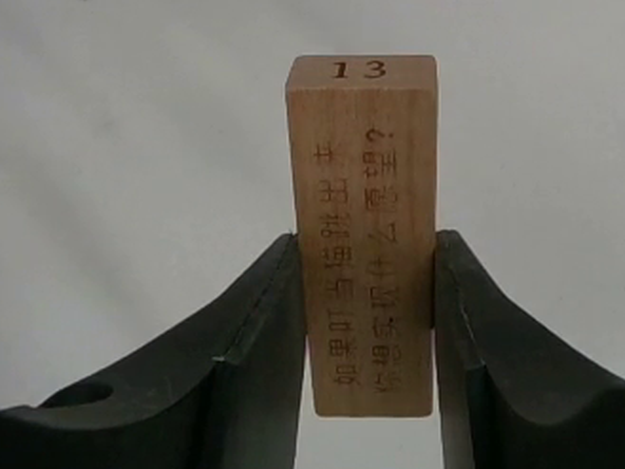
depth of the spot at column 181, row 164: 508 millimeters.
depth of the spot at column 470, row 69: 490 millimeters.
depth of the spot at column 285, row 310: 112 millimeters.
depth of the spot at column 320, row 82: 121 millimeters.
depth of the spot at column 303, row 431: 415 millimeters.
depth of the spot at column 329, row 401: 154 millimeters.
